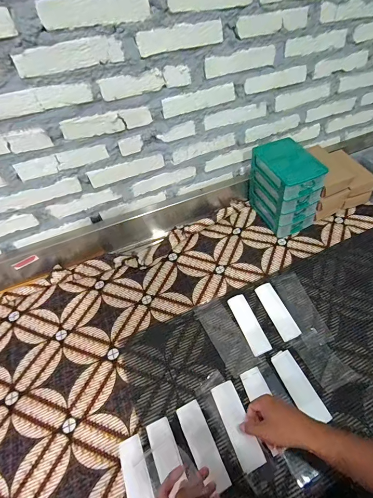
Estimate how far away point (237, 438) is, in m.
0.564
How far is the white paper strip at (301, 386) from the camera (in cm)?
61.1
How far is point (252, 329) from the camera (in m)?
0.705
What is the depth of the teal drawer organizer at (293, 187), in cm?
89.4
